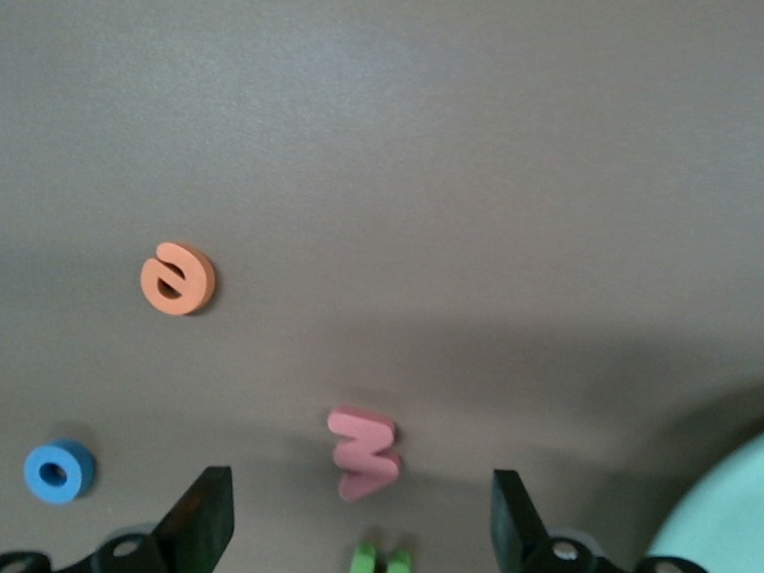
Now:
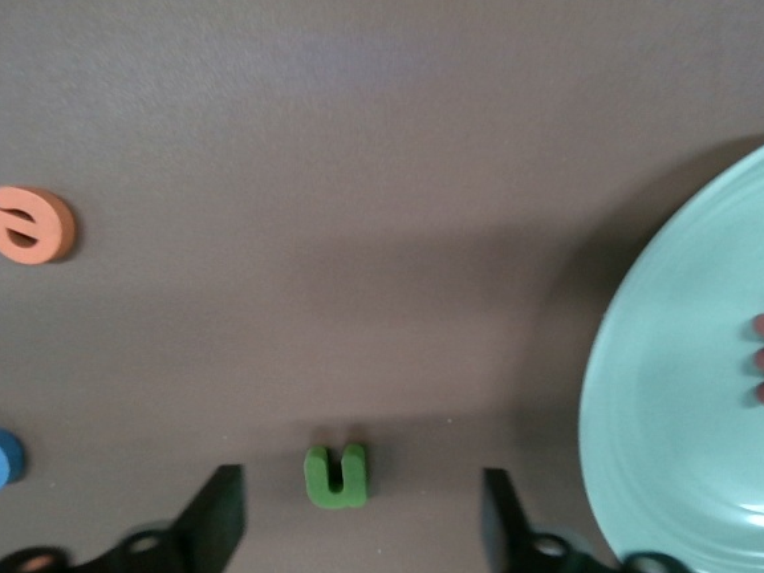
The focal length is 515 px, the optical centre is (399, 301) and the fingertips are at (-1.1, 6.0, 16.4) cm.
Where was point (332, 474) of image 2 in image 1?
out of view
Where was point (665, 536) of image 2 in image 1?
out of view
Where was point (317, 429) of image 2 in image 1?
[371, 527]
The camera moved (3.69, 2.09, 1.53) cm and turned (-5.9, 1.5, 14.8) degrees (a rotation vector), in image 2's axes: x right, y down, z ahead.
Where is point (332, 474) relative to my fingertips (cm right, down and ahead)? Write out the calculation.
In image 1: out of view, so can't triangulate
Depth by eye ≈ 20.5 cm
Right of the camera = (x − centre x) × depth ÷ focal length = (332 − 399) × 20.5 ÷ 515 = -2.7 cm
Down from the camera = (y − centre y) × depth ÷ focal length = (474 − 301) × 20.5 ÷ 515 = 6.9 cm
Offset = (right, down, depth) − fingertips = (-2.7, 6.9, 20.5) − (-1.1, 6.0, 16.4) = (-1.6, 0.9, 4.1) cm
If I closed now, would that point be between the fingertips? no
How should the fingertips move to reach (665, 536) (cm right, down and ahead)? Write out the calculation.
In image 1: out of view, so can't triangulate
Depth by eye ≈ 20.0 cm
Right of the camera = (x − centre x) × depth ÷ focal length = (665 − 399) × 20.0 ÷ 515 = 10.3 cm
Down from the camera = (y − centre y) × depth ÷ focal length = (536 − 301) × 20.0 ÷ 515 = 9.1 cm
Offset = (right, down, depth) − fingertips = (10.3, 9.1, 20.0) − (-1.1, 6.0, 16.4) = (11.4, 3.1, 3.6) cm
If I closed now, would that point be between the fingertips? no
